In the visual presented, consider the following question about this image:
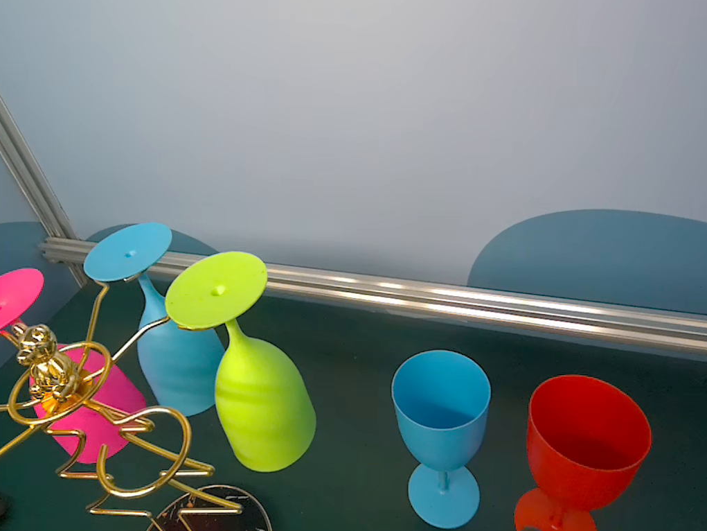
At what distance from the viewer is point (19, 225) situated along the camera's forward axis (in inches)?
32.73

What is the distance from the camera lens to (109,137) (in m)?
0.729

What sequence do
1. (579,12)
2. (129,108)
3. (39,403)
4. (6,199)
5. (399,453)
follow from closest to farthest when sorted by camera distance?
(39,403)
(579,12)
(399,453)
(129,108)
(6,199)

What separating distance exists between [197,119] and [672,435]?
686 mm

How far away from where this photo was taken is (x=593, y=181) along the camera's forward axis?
1.750 feet

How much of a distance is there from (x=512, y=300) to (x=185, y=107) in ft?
1.657

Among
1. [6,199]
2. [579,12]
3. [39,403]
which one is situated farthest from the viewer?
[6,199]

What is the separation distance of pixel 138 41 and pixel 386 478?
0.606m

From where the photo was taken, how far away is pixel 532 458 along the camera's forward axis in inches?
15.55

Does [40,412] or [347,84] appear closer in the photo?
[40,412]

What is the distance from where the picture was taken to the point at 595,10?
1.469ft

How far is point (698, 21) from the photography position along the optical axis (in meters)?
0.431

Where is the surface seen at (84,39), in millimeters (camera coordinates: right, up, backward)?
(-378, 294, -639)

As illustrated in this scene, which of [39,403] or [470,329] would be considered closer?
[39,403]

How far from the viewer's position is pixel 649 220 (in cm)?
53.7

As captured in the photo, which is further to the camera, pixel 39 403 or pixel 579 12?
pixel 579 12

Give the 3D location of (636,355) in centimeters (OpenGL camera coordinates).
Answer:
(35.3, -10.8, -61.3)

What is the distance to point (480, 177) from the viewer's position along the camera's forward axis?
56.9 centimetres

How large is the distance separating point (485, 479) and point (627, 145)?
1.166 feet

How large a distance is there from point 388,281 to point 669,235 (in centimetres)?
32.6

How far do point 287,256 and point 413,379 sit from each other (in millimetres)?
363

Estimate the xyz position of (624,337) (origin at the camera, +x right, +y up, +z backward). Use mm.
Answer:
(311, -79, -564)

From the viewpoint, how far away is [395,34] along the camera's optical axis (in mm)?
510
